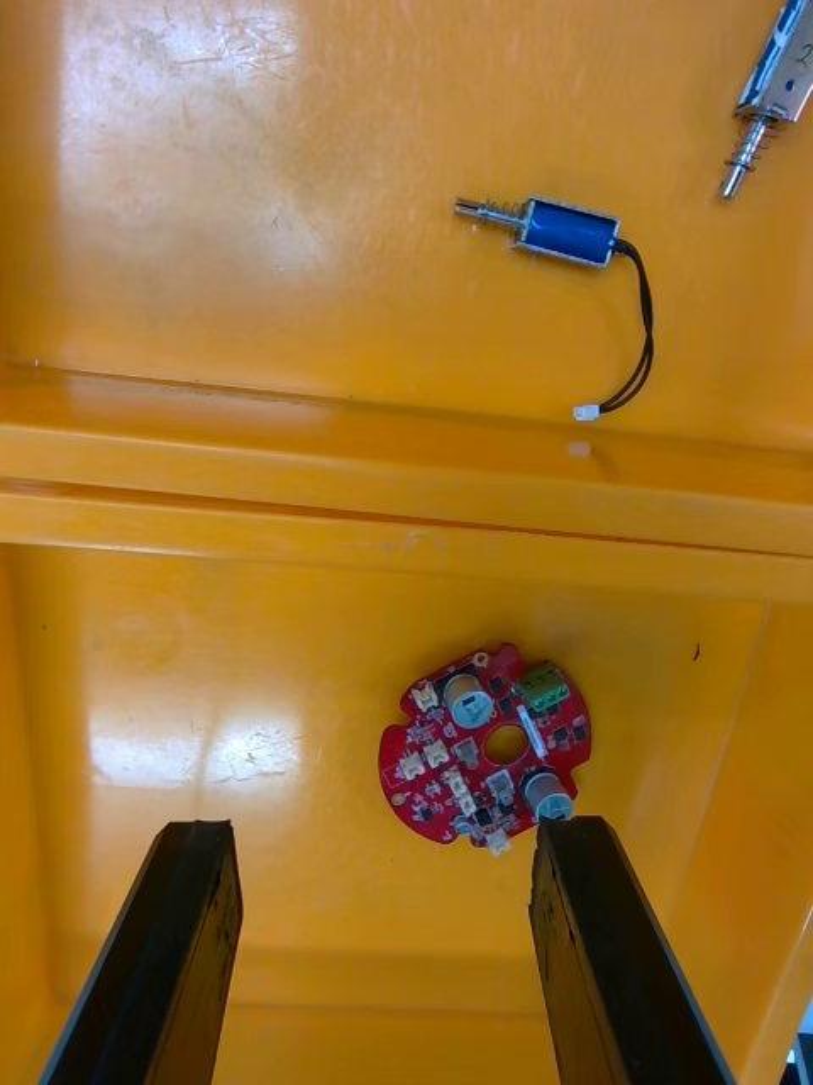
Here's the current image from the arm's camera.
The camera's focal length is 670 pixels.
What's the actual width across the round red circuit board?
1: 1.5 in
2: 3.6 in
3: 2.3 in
2
